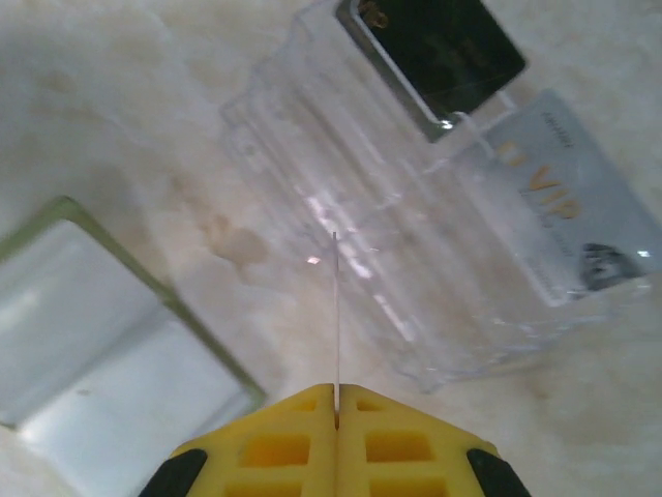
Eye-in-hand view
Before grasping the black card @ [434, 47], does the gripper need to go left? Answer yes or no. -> No.
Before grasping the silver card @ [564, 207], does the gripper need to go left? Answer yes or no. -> No.
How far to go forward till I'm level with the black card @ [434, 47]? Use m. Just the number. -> 0.138
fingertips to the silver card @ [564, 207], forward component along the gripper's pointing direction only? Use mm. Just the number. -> 101
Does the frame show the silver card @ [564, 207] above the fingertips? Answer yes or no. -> Yes.
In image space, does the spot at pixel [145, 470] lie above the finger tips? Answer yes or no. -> No.
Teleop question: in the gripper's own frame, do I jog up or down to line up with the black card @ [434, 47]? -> up
